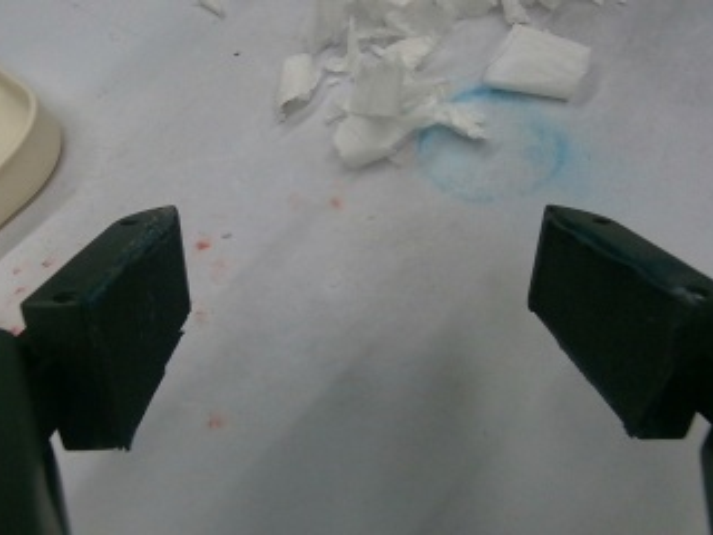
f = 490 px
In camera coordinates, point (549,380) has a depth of 0.118 m.
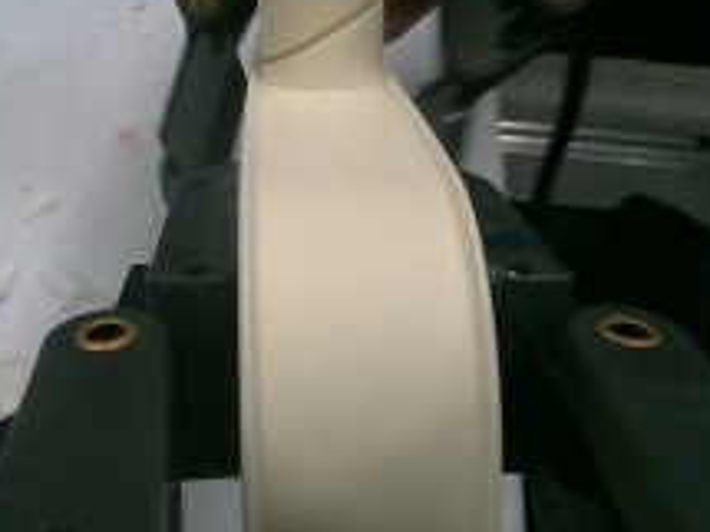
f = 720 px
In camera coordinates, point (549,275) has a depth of 0.086 m.
